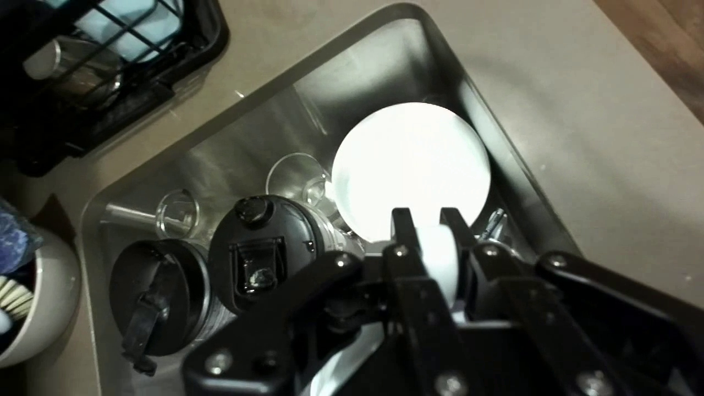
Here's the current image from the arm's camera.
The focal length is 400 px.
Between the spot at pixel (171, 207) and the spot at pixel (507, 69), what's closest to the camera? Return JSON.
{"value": "spot at pixel (507, 69)"}
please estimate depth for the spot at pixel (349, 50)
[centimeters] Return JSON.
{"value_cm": 36.5}
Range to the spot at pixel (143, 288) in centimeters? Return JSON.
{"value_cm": 33.7}
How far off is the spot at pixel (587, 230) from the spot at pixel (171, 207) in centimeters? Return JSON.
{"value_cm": 36.7}
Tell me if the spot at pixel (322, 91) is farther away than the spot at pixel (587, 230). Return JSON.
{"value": true}
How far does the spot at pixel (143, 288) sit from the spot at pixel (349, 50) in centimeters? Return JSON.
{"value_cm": 27.2}
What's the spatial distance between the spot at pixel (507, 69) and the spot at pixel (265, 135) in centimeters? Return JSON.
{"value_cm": 25.0}
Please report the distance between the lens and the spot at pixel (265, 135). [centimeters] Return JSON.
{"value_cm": 43.0}
